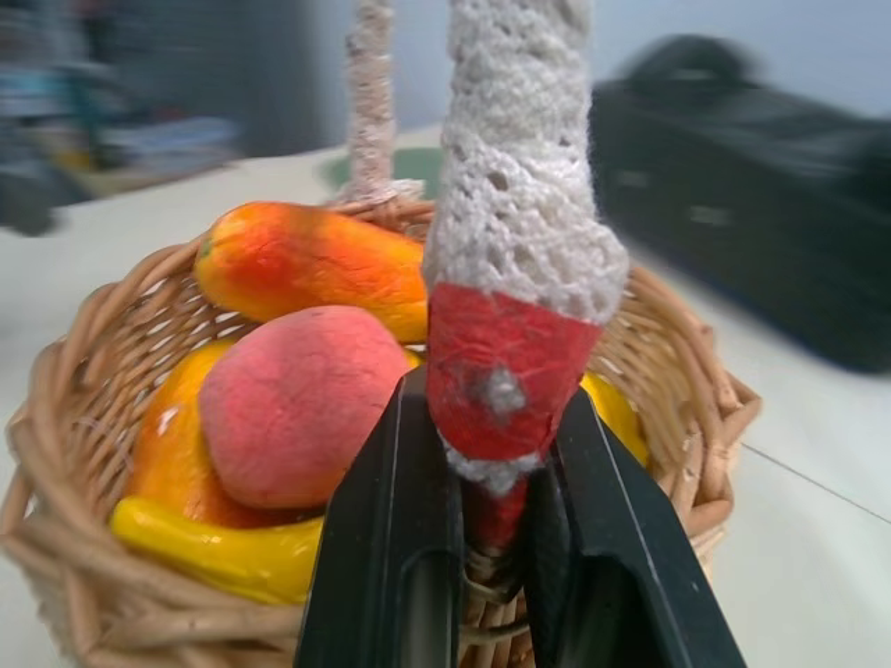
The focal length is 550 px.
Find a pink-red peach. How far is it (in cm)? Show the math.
Location: (293, 402)
Edge pixels: (232, 495), (349, 306)
Span in pixels = √((349 - 232)² + (495 - 306)²) = 222 px
Actual span ≈ 6.7 cm
Distance = focal length · actual span / span in pixels = 550 · 6.7 / 222 = 16.6 cm
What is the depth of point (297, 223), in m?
0.21
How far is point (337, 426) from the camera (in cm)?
15.2
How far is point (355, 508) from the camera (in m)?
0.06
